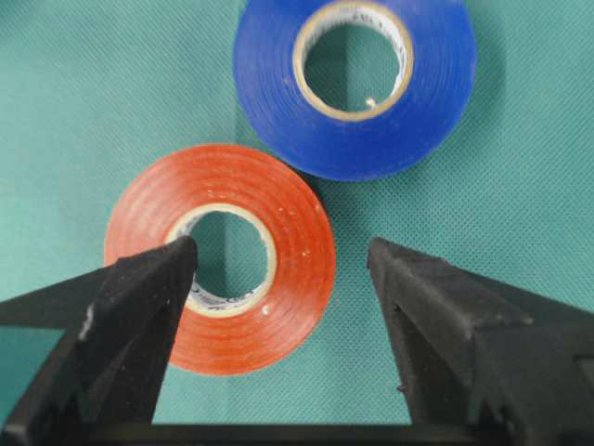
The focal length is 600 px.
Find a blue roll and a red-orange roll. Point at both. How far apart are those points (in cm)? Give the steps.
Blue roll: at (330, 143), depth ≈ 18.9 cm
Red-orange roll: at (227, 336), depth ≈ 19.4 cm
Difference in the image plane ≈ 7.0 cm
Depth difference = 19.4 − 18.9 = 0.5 cm
Straight-line distance = √(difference in the image plane² + depth difference²) = √(7.0² + 0.5²) = 7.0 cm
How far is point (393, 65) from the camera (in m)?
0.20
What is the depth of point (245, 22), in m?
0.19
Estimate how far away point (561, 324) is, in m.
0.09
